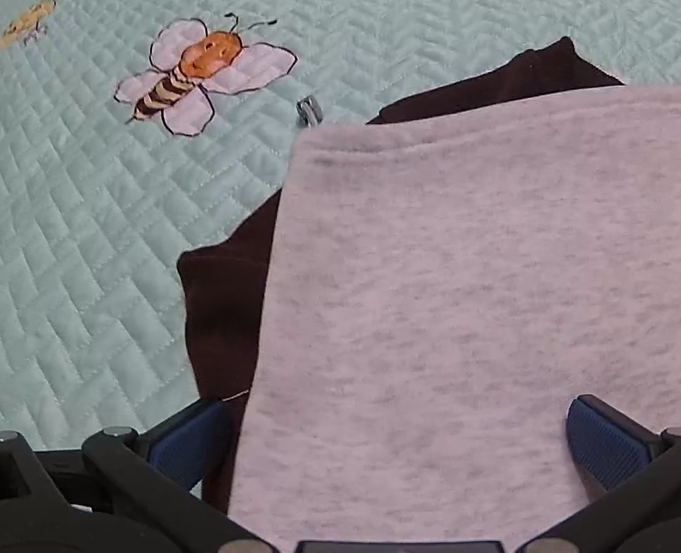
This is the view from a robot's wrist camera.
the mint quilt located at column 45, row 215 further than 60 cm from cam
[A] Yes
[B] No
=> B
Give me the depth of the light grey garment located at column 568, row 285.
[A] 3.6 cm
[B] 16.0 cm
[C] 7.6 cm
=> B
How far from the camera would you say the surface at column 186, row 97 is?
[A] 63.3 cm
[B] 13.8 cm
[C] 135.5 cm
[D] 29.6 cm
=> D
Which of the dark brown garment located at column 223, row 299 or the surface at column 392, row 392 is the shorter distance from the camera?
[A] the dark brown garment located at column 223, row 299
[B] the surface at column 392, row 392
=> B
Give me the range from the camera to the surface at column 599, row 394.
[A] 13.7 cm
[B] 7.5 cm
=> A
